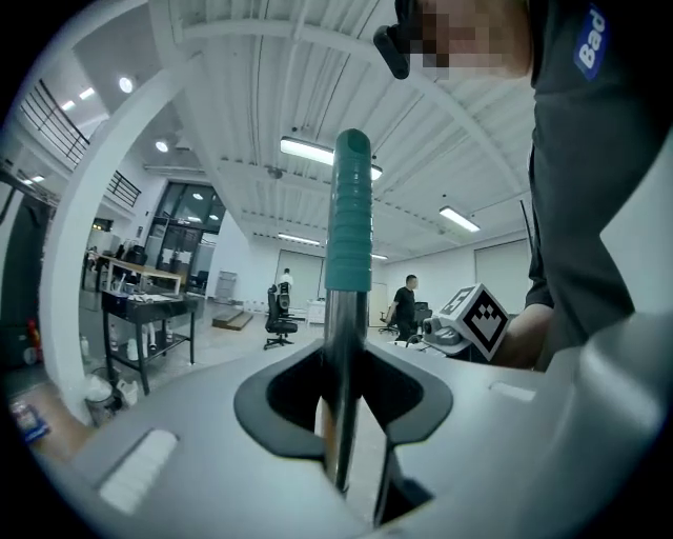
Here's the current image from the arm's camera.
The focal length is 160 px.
What depth would a depth sensor at the camera report for the mop @ (348, 227)?
A. 0.04m B. 0.14m C. 0.08m
Answer: C. 0.08m
What depth would a depth sensor at the camera report for the point at (244, 243)?
A. 2.47m B. 1.17m C. 5.22m
Answer: C. 5.22m
What depth would a depth sensor at the camera report for the point at (195, 302)?
A. 1.47m B. 4.27m C. 2.51m D. 0.86m
Answer: A. 1.47m
What depth would a depth sensor at the camera report for the point at (437, 274)?
A. 8.70m B. 4.39m
Answer: B. 4.39m
